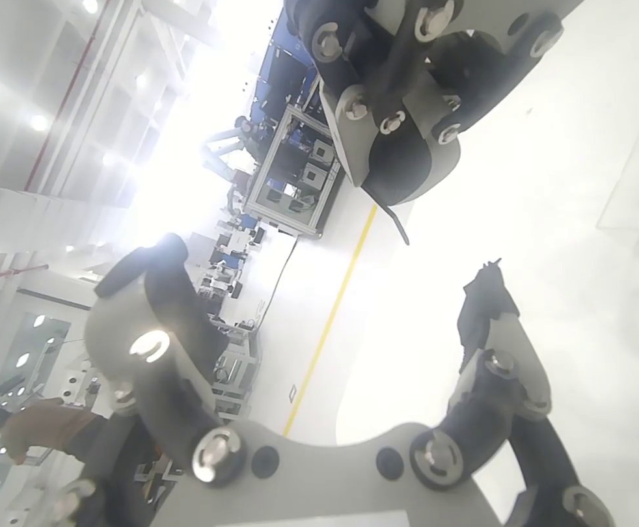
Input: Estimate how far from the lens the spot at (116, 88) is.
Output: 605.0 cm.
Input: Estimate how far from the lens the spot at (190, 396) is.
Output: 7.6 cm.
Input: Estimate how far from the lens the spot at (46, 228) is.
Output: 525.1 cm.
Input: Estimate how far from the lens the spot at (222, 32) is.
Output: 548.8 cm.
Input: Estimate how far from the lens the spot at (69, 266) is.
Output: 583.7 cm.
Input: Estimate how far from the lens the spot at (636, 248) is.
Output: 20.6 cm.
